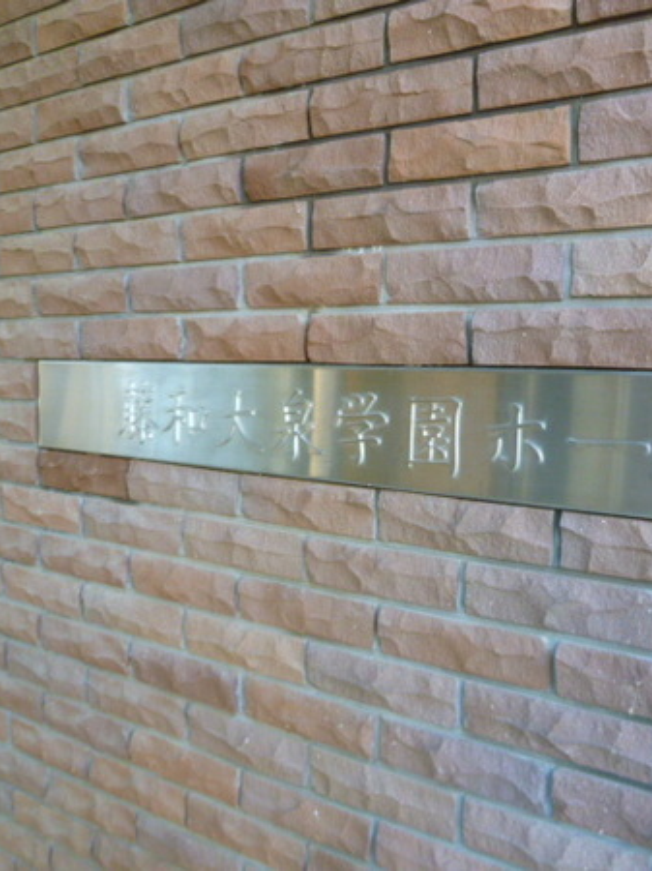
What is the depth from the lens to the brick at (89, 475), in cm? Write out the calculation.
Opposite edges: (36, 466), (127, 481)
Real span across the line of sight: about 14.9 cm
Span in pixels = sqrt((127 - 36)^2 + (481 - 466)^2) = 92 px
Focal length: about 840 px
Depth = focal length * real span / span in pixels = 840 * 14.9 / 92 = 136.0 cm
